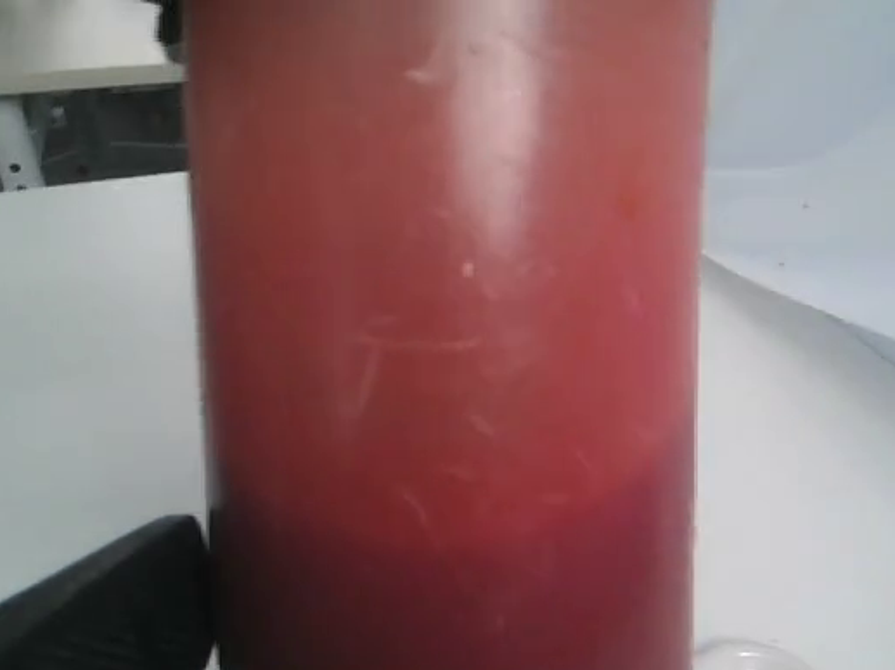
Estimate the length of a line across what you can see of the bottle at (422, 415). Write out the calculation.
Physical size ≈ 5.9 cm
Opposite edges: (208, 415), (695, 415)
Size in pixels = 695 − 208 = 487 px
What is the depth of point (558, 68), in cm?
8.5
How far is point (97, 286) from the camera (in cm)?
62.6
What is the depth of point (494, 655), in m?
0.094
